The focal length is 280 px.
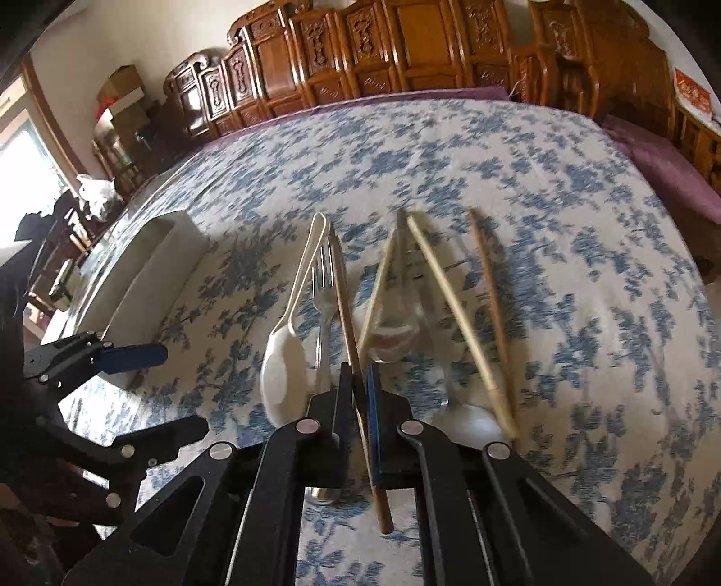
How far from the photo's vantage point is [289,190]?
31.1 centimetres

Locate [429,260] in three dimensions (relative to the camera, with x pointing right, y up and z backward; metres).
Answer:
(0.049, 0.030, -0.188)

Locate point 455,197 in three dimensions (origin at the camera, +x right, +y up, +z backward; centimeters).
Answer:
(8.7, 9.7, -22.8)

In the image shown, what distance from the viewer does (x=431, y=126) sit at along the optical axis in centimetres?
33.5

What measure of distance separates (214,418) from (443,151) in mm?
350

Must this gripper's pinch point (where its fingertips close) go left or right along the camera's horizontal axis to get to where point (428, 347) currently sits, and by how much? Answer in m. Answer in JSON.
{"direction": "right", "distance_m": 0.039}

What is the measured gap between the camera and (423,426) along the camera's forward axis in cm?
8.0

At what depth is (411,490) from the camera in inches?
4.47

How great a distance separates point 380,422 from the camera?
0.270 ft

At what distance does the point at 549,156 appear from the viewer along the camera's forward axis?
0.238 m

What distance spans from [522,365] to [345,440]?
112mm

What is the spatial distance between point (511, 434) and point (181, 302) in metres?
0.300

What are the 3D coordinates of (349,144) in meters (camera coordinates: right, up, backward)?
(-0.014, 0.232, -0.354)

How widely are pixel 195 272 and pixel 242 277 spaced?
3.19 inches

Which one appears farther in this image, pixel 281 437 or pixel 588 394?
pixel 588 394

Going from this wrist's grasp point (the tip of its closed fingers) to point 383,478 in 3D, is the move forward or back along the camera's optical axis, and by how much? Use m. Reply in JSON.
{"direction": "back", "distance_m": 0.064}

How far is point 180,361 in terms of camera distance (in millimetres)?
201

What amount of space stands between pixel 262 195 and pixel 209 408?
267 mm

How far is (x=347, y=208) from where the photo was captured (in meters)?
0.255

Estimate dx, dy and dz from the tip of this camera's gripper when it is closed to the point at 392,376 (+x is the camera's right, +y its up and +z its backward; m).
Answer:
(0.018, -0.004, -0.023)

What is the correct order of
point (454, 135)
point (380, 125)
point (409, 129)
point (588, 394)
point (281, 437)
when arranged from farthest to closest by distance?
point (380, 125), point (409, 129), point (454, 135), point (588, 394), point (281, 437)

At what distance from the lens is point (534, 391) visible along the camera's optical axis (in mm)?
123

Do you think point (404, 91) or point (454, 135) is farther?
point (404, 91)

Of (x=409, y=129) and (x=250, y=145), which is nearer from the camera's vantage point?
(x=409, y=129)

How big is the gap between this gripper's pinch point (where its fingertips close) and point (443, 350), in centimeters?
5.4

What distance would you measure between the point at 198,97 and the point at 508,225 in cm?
188.9

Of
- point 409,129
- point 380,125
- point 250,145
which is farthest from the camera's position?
point 250,145
